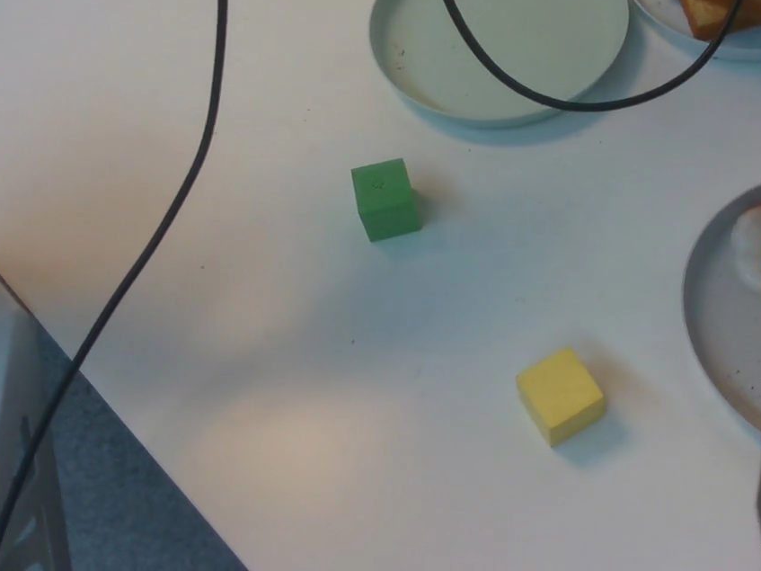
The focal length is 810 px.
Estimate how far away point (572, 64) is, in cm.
57.0
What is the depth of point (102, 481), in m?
1.264
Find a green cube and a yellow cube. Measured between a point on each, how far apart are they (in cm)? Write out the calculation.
Green cube: at (384, 196), depth ≈ 49.6 cm
Yellow cube: at (561, 394), depth ≈ 43.0 cm
Gap in the image plane ≈ 15.0 cm
Depth gap = 49.6 - 43.0 = 6.6 cm
Straight-line distance = √(gap in the image plane² + depth gap²) = √(15.0² + 6.6²) = 16.4 cm
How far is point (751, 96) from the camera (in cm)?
56.0
